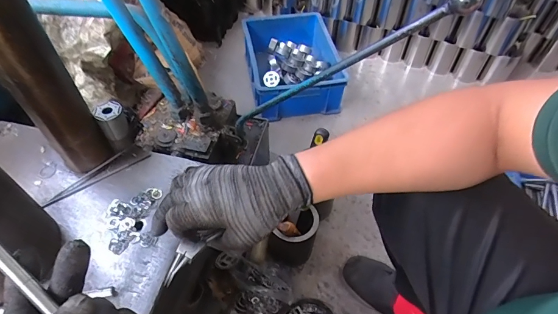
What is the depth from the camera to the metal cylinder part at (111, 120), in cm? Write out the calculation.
Edges: (103, 102), (122, 139)
True size across the line of sight ≈ 6.0 cm
Apparent size = √((122 - 103)² + (139 - 102)²) = 42 px
Focal length ≈ 350 px
Distance = focal length · true size / apparent size = 350 · 6.0 / 42 = 50.0 cm
